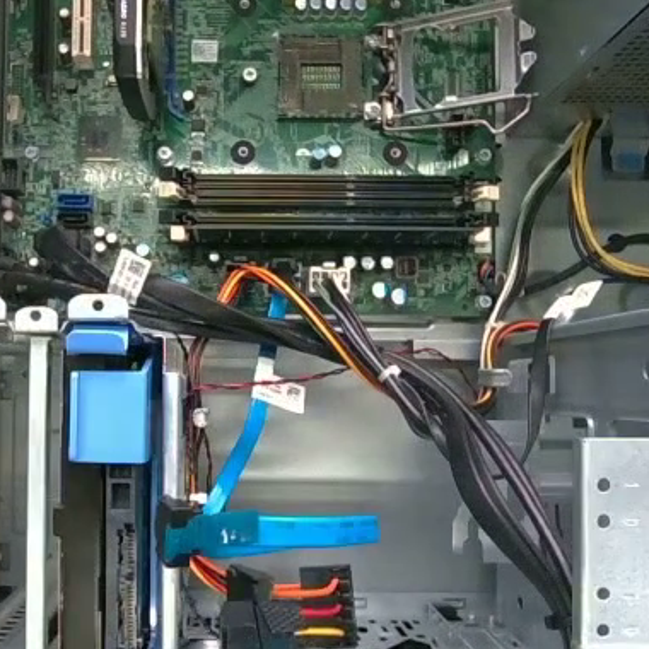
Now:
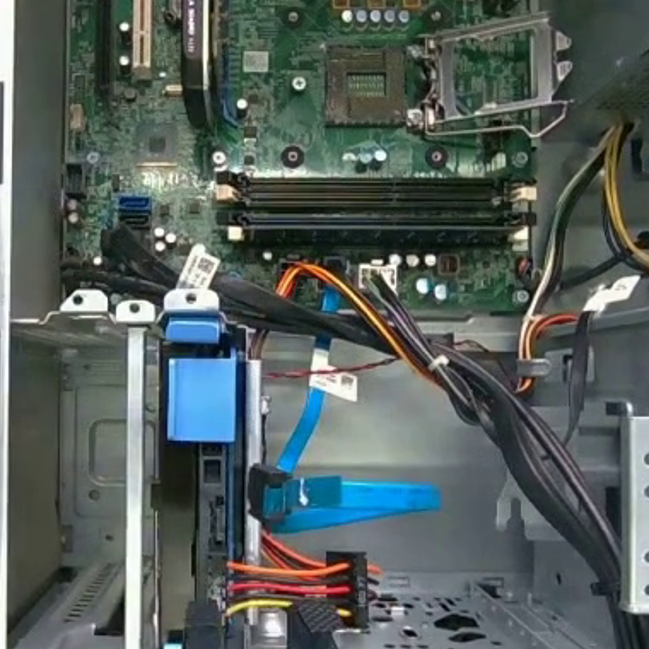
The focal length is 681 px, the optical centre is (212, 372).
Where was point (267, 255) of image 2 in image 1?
[213, 256]
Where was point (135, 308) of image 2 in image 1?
[36, 315]
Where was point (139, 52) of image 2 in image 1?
[78, 39]
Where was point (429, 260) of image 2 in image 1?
[386, 263]
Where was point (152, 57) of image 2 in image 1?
[94, 45]
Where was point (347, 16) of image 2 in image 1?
[301, 3]
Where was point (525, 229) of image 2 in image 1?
[487, 230]
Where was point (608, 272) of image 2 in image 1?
[576, 276]
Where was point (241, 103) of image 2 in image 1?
[188, 94]
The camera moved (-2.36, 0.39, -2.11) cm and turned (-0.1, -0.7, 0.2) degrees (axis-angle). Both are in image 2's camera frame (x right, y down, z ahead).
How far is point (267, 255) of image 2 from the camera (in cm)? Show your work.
In image 1: (213, 256)
Lens distortion: small
Corrected for the turn = (213, 256) rotated by (0.1, 0.7, -0.2) degrees = (221, 255)
Parallax in x = 221 - 267 = -46 px
Pixels from centre = 221 - 212 = 9 px
Depth = (focal length * move right - pixels from centre * move ahead) / parallax = (681 * (-2.36) - 9 * (-2.11)) / (-46) = (-1607.16 - (-18.99)) / (-46) = -1588.17 / (-46) = 34.5 cm
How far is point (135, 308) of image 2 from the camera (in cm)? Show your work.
In image 1: (36, 315)
Lens distortion: small
Corrected for the turn = (36, 315) rotated by (0.1, 0.7, -0.2) degrees = (45, 315)
Parallax in x = 45 - 135 = -90 px
Pixels from centre = 45 - 212 = -167 px
Depth = (focal length * move right - pixels from centre * move ahead) / parallax = (681 * (-2.36) - (-167) * (-2.11)) / (-90) = (-1607.16 - 352.37) / (-90) = -1959.53 / (-90) = 21.8 cm
